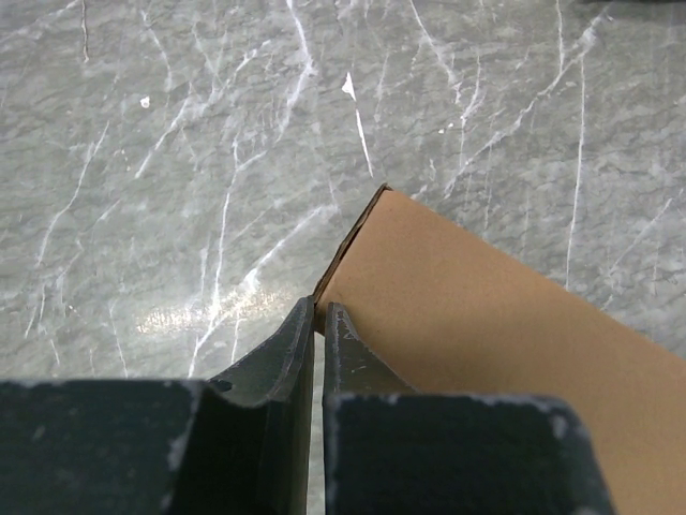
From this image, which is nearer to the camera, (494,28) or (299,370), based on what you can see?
(299,370)

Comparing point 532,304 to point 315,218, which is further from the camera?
point 315,218

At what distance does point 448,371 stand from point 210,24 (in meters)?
0.37

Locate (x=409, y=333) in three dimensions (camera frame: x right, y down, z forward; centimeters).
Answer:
(2.5, 2.7, 15.3)

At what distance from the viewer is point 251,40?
1.228ft

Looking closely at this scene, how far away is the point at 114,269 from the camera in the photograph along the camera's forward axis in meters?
0.33

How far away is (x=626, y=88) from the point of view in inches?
14.98

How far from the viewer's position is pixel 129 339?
32.3cm

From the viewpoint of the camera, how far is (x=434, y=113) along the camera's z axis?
1.208ft

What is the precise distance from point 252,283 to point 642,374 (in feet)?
0.84

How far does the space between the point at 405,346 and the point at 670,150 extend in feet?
1.22

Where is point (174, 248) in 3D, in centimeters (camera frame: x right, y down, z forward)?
(-13.5, -0.9, 33.8)

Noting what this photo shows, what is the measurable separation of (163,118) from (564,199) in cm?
35.1

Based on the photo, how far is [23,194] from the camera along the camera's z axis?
1.118 ft

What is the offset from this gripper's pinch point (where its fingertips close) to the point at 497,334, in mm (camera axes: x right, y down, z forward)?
(65, 10, 9)

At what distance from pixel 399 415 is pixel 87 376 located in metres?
0.36

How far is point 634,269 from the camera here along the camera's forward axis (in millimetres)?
349

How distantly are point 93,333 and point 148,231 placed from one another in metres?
0.09

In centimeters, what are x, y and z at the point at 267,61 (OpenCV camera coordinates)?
(-6.6, -17.6, 37.1)

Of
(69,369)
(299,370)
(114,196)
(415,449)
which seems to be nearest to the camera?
(415,449)

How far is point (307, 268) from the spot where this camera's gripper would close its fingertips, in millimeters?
191

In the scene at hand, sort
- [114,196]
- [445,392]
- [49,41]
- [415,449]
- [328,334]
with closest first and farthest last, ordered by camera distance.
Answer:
1. [415,449]
2. [328,334]
3. [445,392]
4. [114,196]
5. [49,41]

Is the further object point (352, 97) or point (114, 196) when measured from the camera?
point (352, 97)

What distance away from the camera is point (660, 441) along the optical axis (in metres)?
0.16

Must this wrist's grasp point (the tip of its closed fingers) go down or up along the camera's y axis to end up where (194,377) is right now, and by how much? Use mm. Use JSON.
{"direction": "down", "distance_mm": 72}

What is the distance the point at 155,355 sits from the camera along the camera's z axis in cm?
32.2

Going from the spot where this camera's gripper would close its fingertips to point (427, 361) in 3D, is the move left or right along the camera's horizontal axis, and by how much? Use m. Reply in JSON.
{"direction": "right", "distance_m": 0.037}
